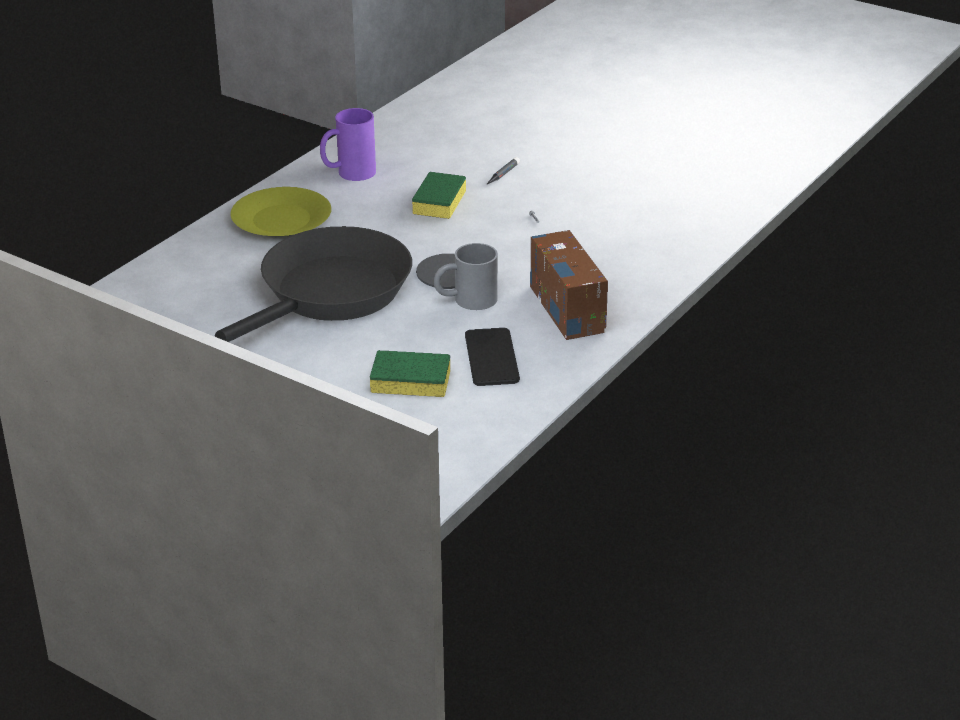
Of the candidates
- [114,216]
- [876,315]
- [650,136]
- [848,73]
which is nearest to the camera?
[650,136]

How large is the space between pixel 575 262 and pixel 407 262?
285mm

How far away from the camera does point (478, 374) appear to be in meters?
2.546

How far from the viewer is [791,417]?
3584 mm

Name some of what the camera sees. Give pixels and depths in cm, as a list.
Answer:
- sponge (439,195): 295.1 cm
- marker (504,170): 306.5 cm

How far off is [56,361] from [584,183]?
39.41 inches

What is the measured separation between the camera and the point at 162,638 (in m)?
2.751

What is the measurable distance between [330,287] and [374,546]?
578 millimetres

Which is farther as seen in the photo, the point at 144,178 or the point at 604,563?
the point at 144,178

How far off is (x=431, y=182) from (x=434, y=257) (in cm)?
21.0

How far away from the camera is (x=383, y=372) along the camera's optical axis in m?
2.514

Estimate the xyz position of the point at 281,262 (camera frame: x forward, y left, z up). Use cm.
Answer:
(278.7, 32.0, 15.7)

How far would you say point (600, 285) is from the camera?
2.598 meters

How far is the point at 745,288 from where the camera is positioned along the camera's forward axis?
4002mm

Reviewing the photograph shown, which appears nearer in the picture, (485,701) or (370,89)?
(485,701)

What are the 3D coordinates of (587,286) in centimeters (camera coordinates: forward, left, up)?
(259.2, -16.1, 11.0)

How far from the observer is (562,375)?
255.7 cm

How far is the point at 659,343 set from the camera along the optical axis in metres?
3.815
